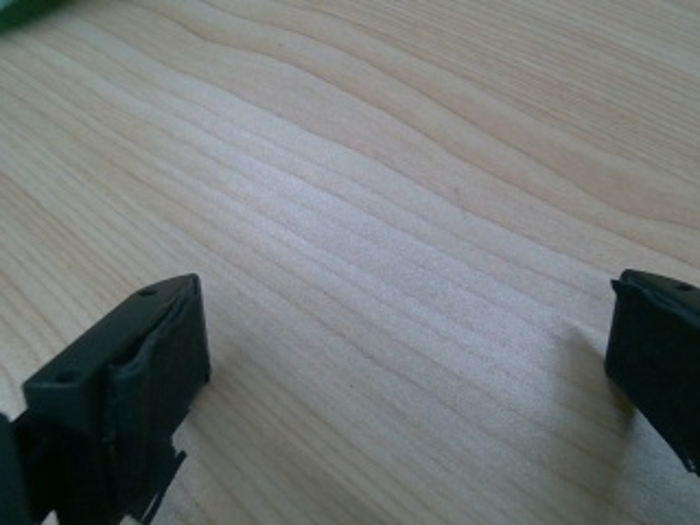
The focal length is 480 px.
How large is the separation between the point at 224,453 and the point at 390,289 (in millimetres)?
48

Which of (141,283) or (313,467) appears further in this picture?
(141,283)

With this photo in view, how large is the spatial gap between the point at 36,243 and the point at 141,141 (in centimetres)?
3.7

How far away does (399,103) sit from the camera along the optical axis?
13.6 cm

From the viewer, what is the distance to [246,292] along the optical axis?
109mm

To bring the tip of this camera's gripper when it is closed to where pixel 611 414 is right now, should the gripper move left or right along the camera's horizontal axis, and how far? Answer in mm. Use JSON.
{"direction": "right", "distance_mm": 40}

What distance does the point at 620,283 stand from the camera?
8.1cm

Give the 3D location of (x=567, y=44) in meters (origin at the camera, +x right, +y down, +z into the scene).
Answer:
(0.068, -0.068, 0.146)

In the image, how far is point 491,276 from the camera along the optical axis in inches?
4.29

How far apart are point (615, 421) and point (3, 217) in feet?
0.49

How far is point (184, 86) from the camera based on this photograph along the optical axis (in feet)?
0.47

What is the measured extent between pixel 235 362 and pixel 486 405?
0.05 metres

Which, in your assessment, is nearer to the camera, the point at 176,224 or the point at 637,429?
the point at 637,429

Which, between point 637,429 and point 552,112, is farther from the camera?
point 552,112

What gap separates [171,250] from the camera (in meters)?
0.12

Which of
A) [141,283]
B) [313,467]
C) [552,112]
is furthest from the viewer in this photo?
[552,112]

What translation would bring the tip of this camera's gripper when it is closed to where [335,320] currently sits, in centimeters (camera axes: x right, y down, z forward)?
(-1.6, 0.6, -0.7)

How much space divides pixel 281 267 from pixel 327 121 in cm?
4.7

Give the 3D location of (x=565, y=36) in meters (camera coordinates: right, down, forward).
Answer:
(0.069, -0.072, 0.148)

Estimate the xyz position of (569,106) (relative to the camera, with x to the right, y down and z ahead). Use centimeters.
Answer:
(6.3, -4.5, 13.4)

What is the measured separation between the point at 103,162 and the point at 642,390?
134 millimetres

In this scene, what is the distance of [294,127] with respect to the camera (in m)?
0.13

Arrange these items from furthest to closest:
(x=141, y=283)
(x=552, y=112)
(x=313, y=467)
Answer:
(x=552, y=112), (x=141, y=283), (x=313, y=467)

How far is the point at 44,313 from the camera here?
10.9 cm

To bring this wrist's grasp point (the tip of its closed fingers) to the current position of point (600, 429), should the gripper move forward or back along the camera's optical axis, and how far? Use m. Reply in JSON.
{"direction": "back", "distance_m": 0.020}

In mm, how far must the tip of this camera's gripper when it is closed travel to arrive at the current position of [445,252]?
13

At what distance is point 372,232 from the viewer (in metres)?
0.12
